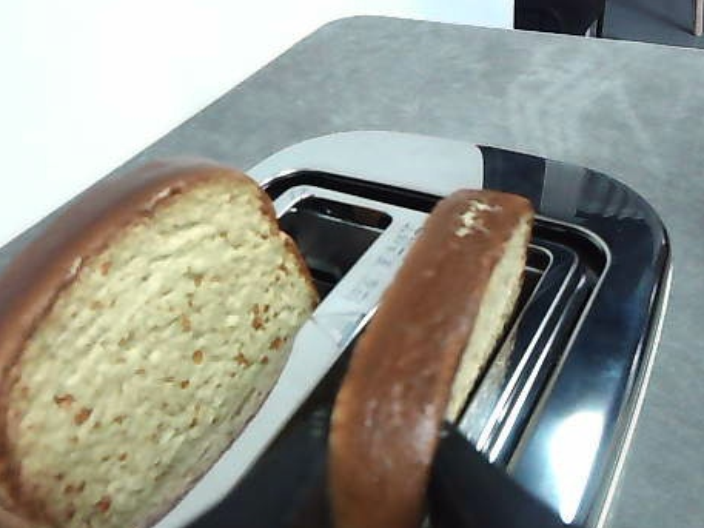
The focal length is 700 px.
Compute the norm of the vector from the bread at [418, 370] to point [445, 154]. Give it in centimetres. Approx. 16.2 cm.
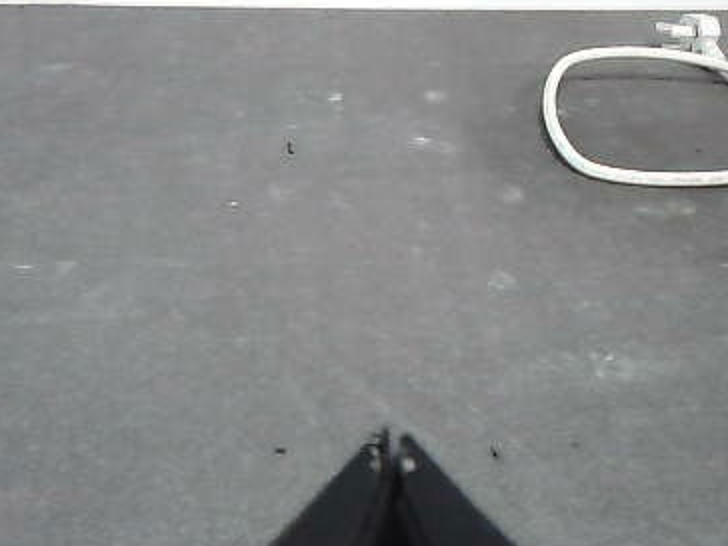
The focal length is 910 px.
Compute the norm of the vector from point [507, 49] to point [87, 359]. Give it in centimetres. Approx. 43.2 cm.
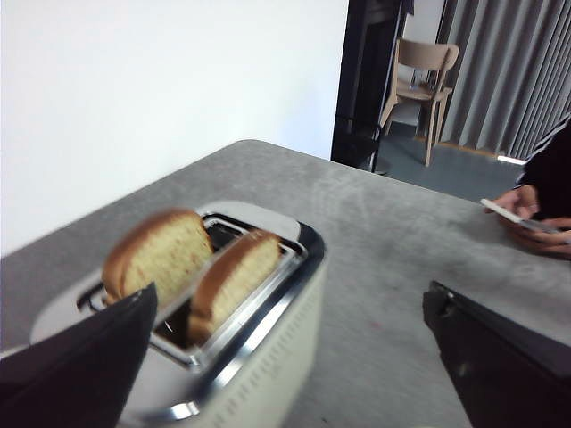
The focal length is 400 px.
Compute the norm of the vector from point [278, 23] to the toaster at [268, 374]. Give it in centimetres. Approx. 99.3 cm.
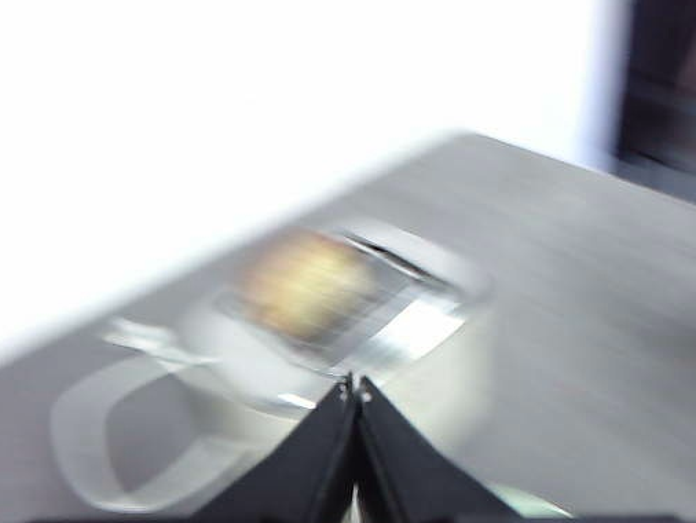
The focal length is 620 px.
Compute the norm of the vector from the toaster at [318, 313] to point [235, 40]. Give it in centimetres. Approx. 48.7 cm.
